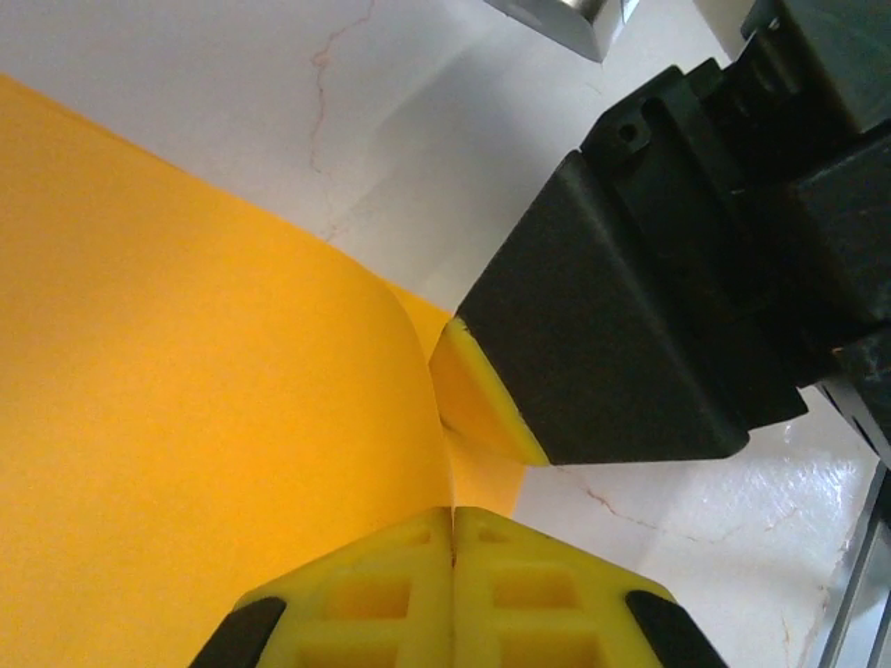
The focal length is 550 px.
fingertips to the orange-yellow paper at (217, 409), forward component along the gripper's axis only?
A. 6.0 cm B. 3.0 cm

B.

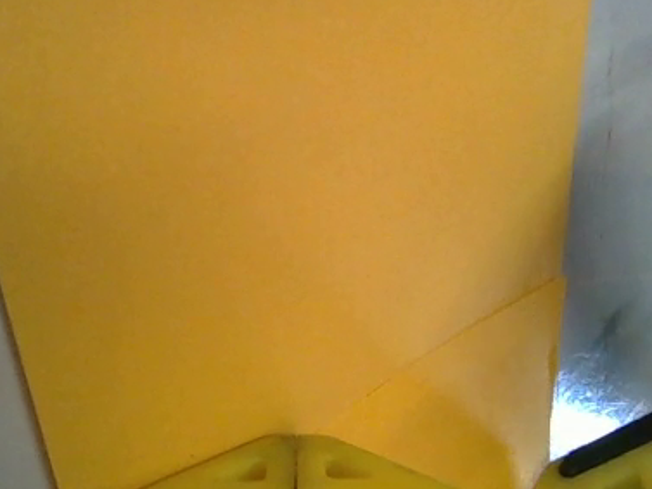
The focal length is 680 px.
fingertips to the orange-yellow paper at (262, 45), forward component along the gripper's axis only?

0.6 cm

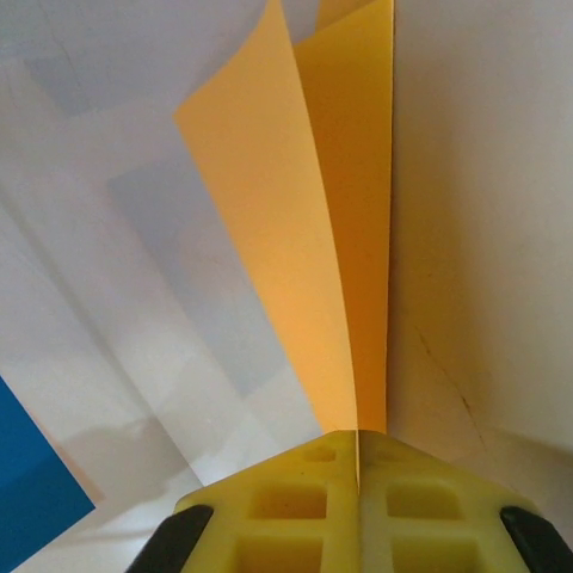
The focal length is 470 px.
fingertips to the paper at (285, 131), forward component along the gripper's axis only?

3.0 cm

